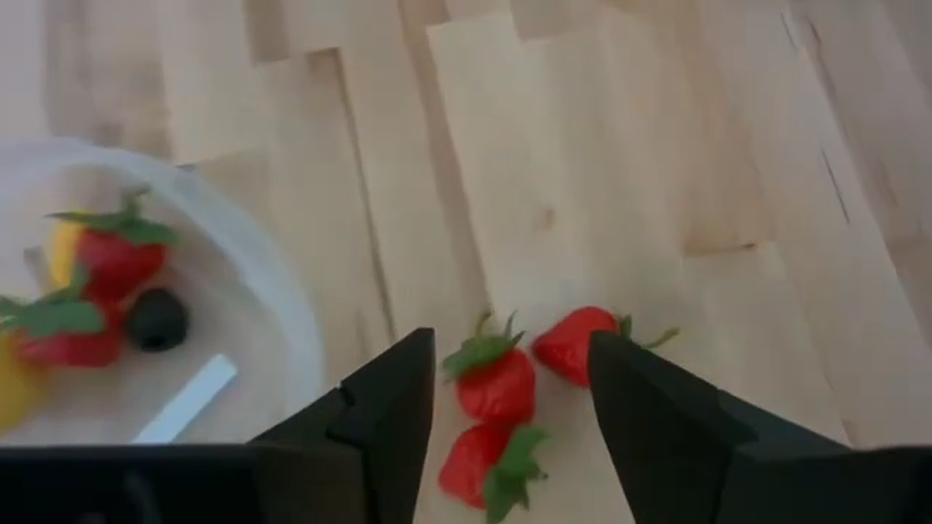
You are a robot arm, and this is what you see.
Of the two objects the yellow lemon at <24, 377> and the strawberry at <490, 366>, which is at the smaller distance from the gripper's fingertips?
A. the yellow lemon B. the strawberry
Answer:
B. the strawberry
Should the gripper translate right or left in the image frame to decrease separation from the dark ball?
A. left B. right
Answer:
A. left
